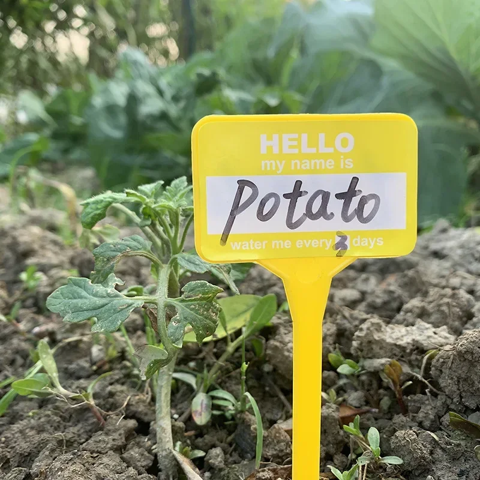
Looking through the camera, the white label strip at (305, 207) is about 0.221 meters away.
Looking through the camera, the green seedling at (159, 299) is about 0.227 meters away.
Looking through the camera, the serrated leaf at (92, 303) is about 0.224 meters away.
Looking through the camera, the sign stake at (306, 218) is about 0.222 meters away.
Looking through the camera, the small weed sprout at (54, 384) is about 0.266 meters away.
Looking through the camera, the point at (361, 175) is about 0.223 meters away.
